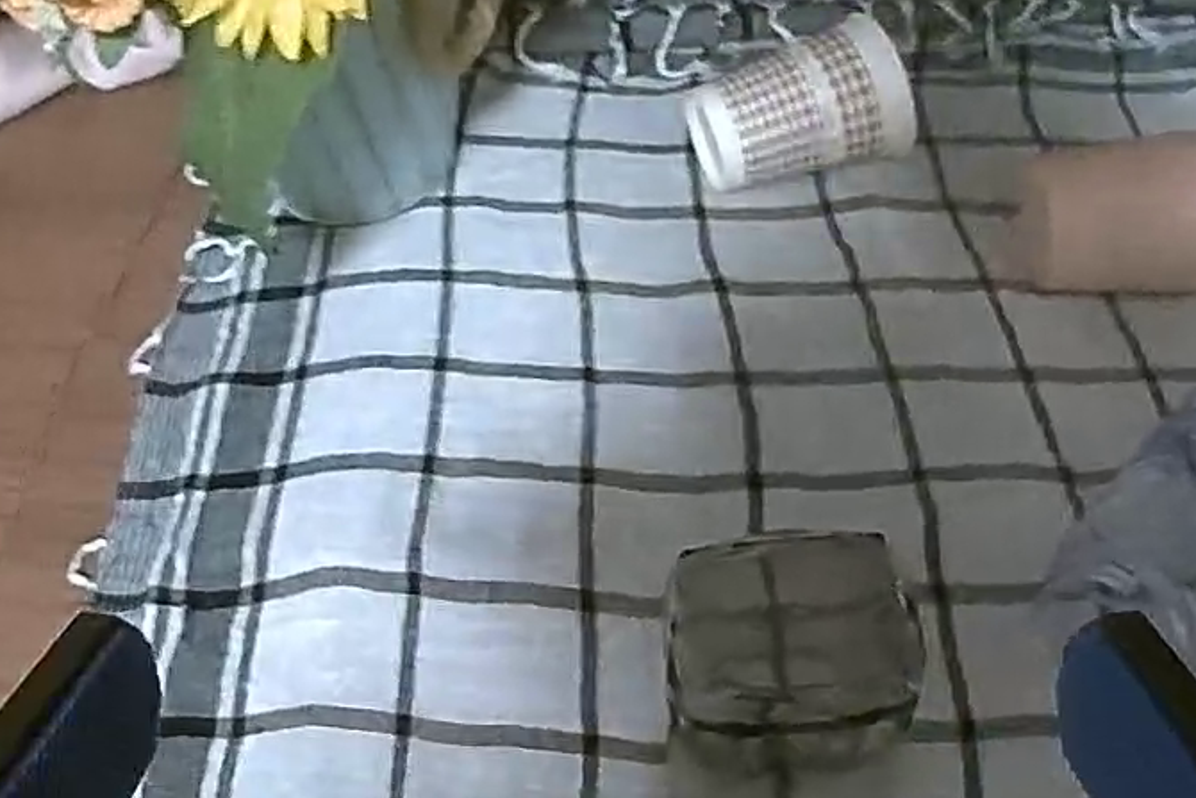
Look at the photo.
**Question:** Is the white cup located at (822, 99) narrow enough to fit in a gripper that opens to 1in? Answer yes or no.
**Answer:** No.

**Question:** Keeping the camera still, which direction would the white cup located at (822, 99) have to move to be centred left-to-right in the image? Answer left or right.
**Answer:** Left.

